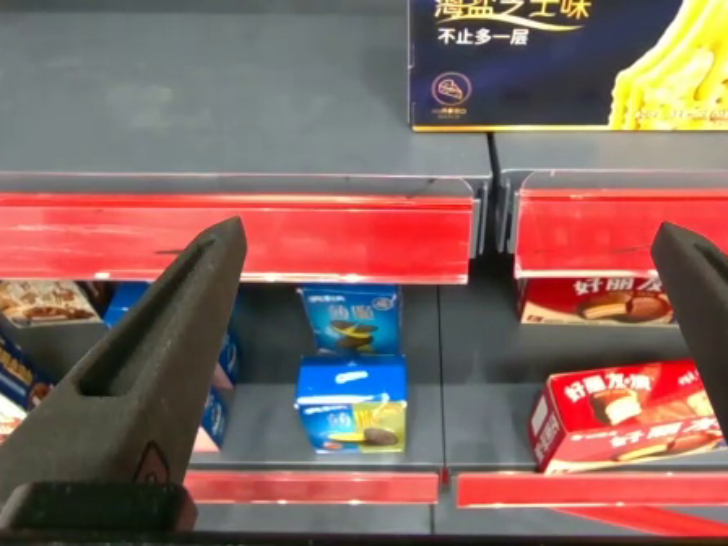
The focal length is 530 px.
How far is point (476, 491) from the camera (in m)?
0.555
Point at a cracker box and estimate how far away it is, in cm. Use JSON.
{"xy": [564, 44], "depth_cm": 21.6}
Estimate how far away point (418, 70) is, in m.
0.223
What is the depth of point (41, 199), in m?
0.226
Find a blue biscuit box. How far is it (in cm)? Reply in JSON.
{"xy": [350, 394], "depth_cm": 47.0}
